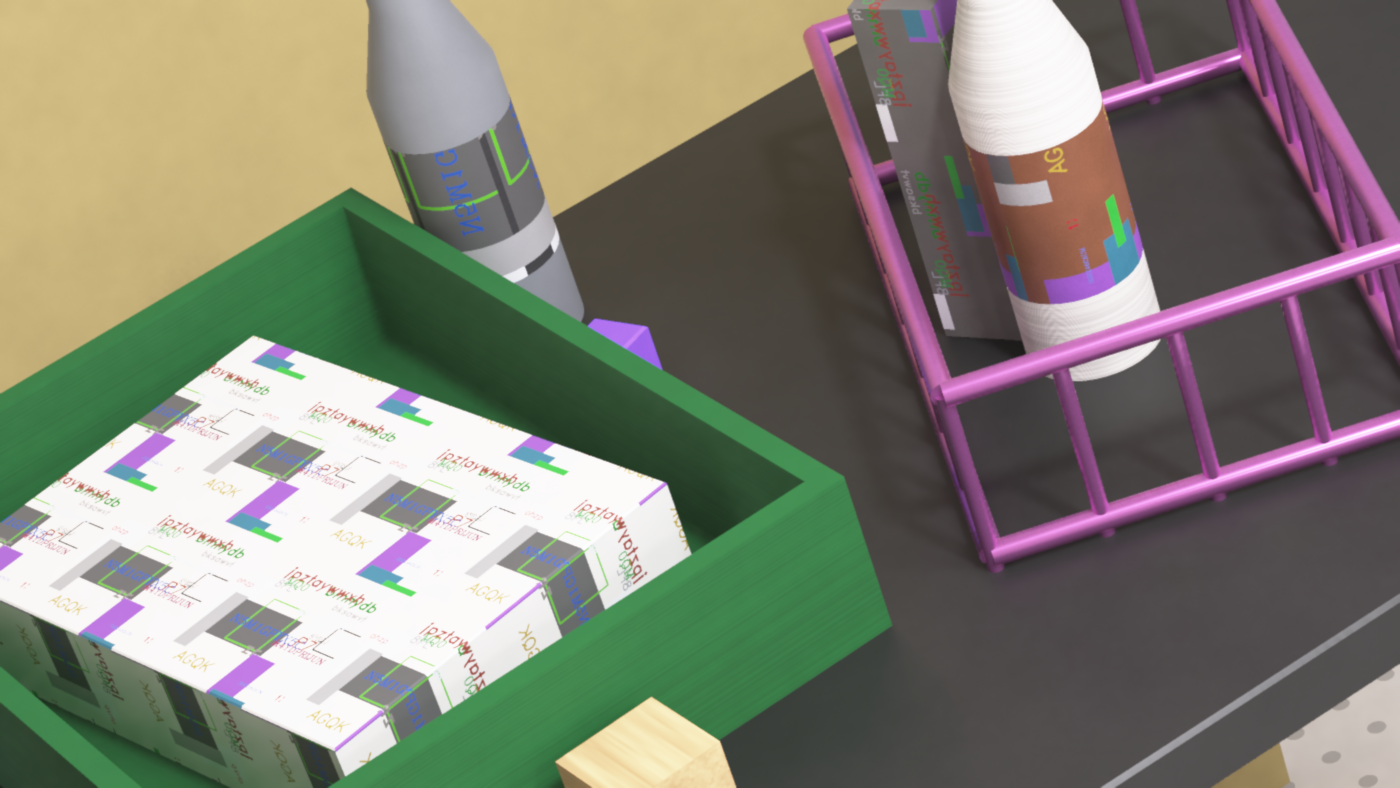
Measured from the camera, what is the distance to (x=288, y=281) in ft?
6.955

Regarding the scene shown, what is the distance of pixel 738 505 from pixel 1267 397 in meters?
0.224

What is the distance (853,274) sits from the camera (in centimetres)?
209.5

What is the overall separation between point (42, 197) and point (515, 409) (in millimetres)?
452

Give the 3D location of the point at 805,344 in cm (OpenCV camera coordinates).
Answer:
(4.7, -2.2, 205.7)

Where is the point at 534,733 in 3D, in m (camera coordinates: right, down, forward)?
(-0.063, 0.130, 1.781)

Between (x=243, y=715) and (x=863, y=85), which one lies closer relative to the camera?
(x=243, y=715)

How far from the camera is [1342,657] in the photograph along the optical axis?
1781mm

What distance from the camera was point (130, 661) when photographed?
6.212 feet

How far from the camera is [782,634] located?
1.834 metres

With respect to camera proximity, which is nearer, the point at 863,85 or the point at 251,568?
the point at 251,568

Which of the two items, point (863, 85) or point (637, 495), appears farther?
point (863, 85)

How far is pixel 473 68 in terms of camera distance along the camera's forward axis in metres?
2.047

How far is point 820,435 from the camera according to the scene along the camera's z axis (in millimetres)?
1993

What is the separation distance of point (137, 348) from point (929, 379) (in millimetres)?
426

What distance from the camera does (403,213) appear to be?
254.2 cm

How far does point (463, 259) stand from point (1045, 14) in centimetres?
30.5

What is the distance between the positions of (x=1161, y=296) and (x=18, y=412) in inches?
20.01

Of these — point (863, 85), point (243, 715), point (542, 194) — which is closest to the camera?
point (243, 715)

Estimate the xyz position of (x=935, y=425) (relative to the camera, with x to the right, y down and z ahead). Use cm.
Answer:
(9.9, 1.3, 195.7)

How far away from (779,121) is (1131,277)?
320 millimetres

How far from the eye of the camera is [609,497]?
188.9cm

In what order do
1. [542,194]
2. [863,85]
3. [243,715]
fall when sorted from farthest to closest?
[863,85], [542,194], [243,715]
